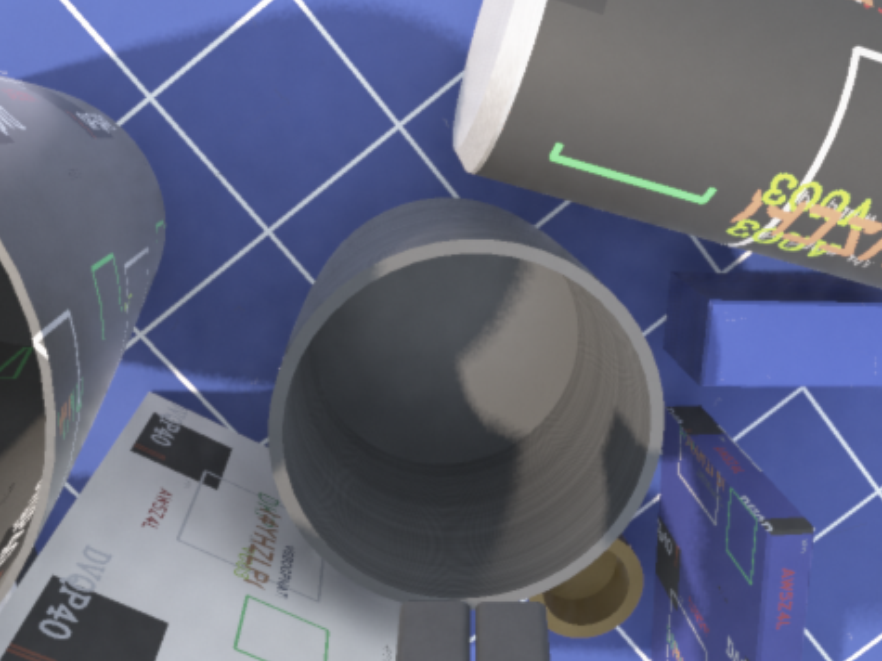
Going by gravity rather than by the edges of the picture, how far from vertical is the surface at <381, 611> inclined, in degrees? Around 0 deg.
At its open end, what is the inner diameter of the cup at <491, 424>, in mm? Around 74 mm.
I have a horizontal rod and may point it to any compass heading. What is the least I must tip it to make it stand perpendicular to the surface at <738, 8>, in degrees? Around 66 deg.
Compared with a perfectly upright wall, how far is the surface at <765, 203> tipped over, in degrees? Around 52 deg.
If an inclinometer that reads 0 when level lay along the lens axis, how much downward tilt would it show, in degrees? Around 72 deg.
